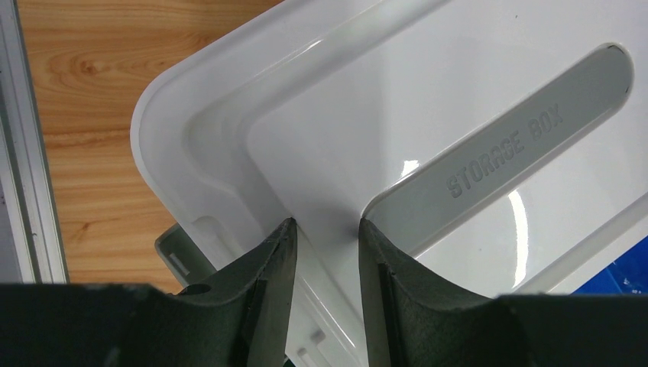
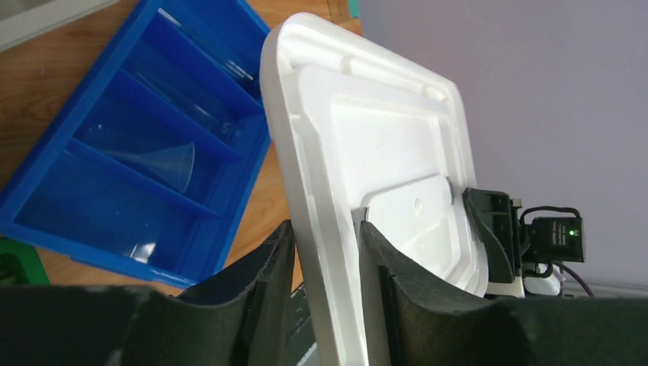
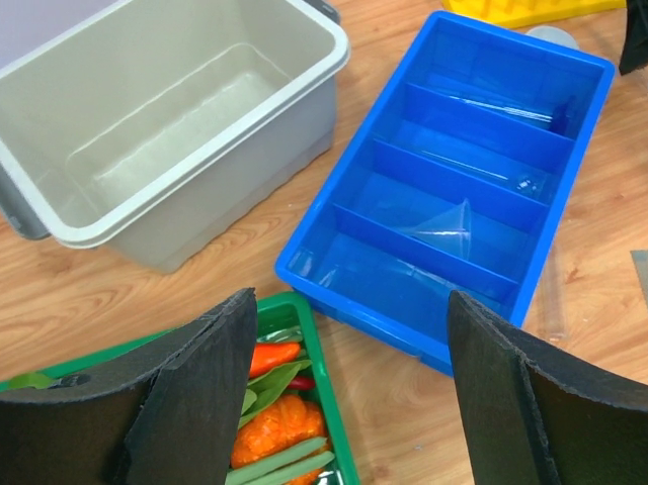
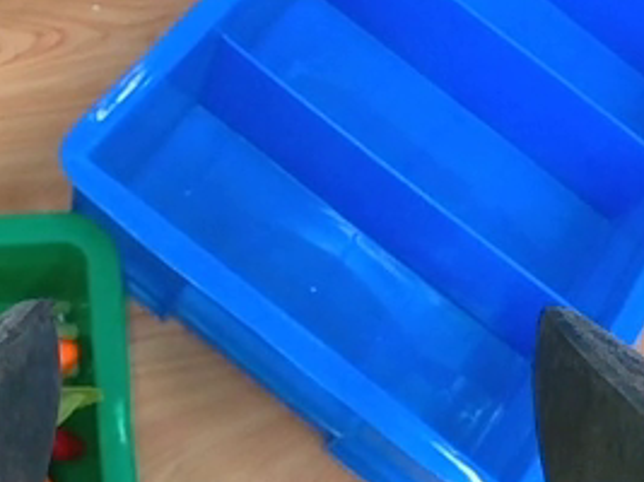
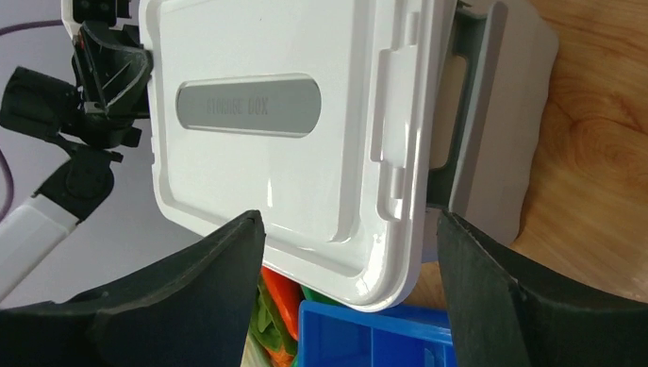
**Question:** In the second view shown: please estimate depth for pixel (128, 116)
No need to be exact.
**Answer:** 37 centimeters.

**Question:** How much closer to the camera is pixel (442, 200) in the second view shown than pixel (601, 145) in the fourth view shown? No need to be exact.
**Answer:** 14 centimeters.

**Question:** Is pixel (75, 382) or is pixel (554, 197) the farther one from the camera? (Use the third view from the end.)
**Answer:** Pixel (554, 197).

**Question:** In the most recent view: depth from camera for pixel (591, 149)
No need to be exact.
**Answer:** 26 centimeters.

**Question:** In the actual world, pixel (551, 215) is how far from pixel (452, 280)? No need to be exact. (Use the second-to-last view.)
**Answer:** 7 centimeters.

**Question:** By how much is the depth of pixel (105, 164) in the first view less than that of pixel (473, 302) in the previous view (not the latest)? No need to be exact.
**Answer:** 18 centimeters.

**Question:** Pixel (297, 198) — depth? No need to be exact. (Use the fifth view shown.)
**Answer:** 25 centimeters.

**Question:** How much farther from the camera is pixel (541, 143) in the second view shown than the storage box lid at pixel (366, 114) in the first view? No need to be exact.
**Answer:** 62 centimeters.

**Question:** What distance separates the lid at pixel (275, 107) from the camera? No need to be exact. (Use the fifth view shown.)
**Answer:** 26 centimeters.

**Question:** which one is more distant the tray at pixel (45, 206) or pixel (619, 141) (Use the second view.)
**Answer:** Pixel (619, 141).

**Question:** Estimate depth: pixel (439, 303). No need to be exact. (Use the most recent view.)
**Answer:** 36 centimeters.

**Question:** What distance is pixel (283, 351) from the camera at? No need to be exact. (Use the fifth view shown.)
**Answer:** 47 centimeters.

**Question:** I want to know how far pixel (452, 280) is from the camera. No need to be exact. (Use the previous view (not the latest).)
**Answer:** 43 centimeters.

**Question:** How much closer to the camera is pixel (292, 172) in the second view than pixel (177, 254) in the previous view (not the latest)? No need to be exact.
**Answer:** 21 centimeters.

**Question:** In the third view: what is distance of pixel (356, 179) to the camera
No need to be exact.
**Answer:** 44 centimeters.

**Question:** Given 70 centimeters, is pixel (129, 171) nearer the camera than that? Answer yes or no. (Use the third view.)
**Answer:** Yes.

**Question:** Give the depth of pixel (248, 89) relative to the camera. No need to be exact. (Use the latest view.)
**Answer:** 28 centimeters.

